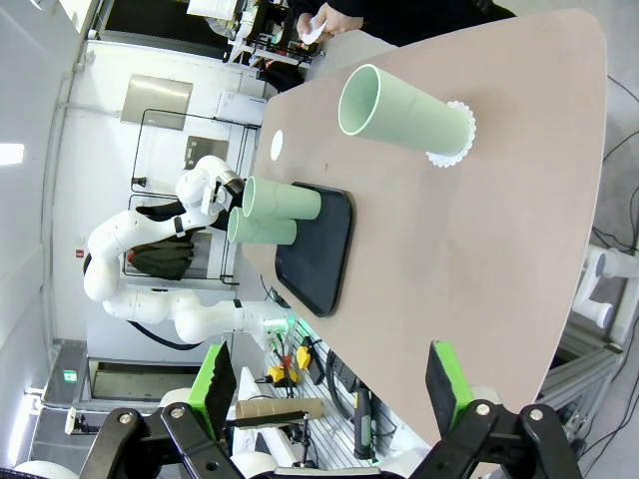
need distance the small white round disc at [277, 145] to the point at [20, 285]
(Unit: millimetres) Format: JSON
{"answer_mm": 3517}

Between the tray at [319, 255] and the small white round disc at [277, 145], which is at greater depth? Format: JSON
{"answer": "small white round disc"}

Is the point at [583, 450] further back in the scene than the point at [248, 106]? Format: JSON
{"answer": false}

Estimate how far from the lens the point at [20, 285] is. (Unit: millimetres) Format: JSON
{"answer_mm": 2803}

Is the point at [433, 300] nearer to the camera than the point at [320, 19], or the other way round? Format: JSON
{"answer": "point at [433, 300]"}

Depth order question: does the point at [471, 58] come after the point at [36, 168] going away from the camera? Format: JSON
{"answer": false}

